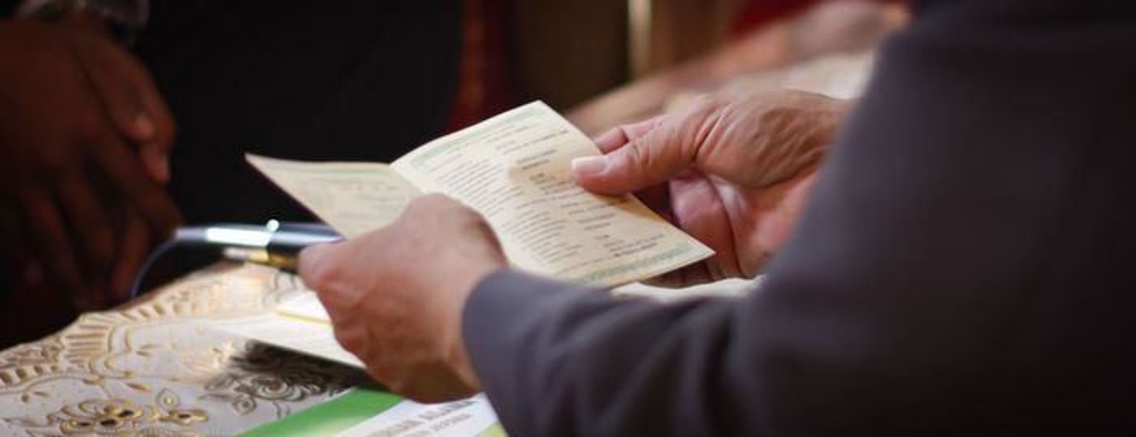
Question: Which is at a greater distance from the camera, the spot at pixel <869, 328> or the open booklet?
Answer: open booklet

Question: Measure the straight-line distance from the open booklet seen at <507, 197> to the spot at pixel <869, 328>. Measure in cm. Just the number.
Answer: 23.0

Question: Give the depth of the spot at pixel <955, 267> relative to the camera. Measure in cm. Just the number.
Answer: 27.9

